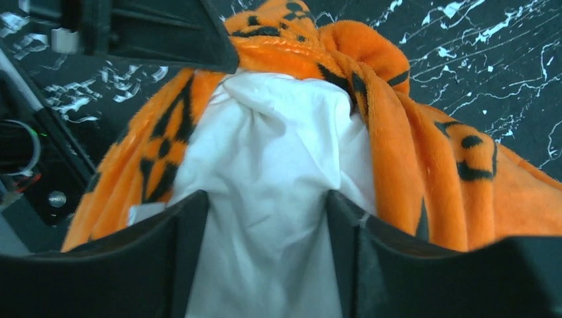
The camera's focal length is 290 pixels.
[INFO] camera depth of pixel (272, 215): 13.3 cm.
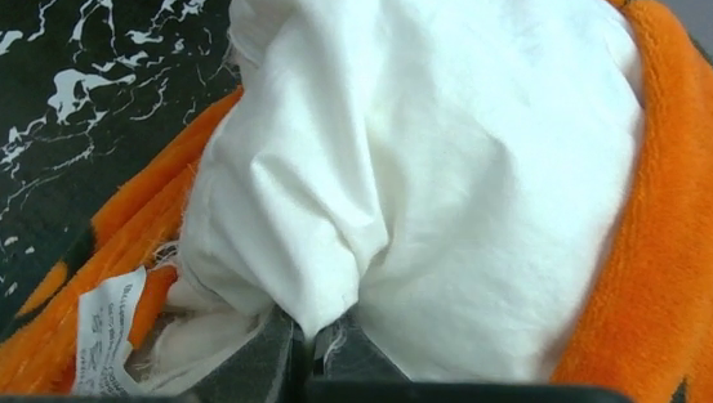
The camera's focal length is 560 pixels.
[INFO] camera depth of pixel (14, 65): 35.4 cm.
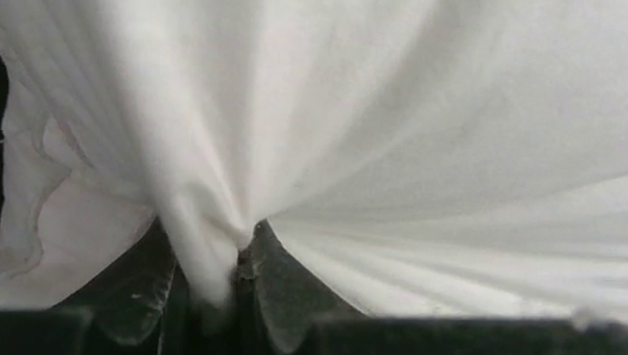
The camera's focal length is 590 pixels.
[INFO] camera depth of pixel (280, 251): 10.7 cm.
